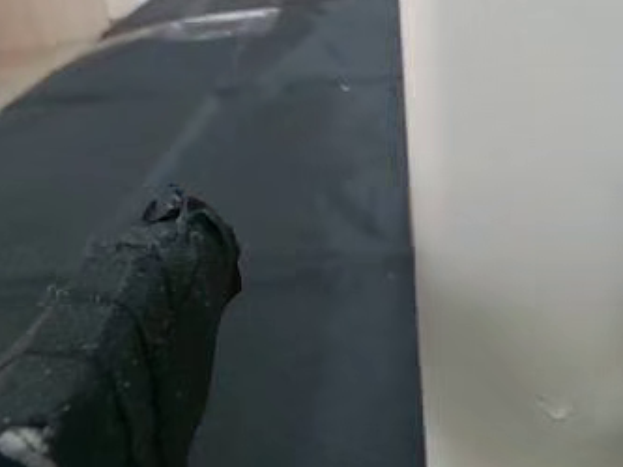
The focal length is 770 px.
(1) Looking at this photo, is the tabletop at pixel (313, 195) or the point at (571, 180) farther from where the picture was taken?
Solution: It would be the tabletop at pixel (313, 195).
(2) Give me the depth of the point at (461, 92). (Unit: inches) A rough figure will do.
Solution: I'd say 3 inches.
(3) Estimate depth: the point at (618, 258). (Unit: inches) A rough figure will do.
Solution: Depth: 3 inches.
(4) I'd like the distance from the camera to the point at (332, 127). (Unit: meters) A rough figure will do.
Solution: It's 0.38 meters away.
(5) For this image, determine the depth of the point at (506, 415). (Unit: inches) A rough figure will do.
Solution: The point at (506, 415) sits about 4 inches away.
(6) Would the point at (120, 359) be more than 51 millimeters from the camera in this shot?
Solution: yes
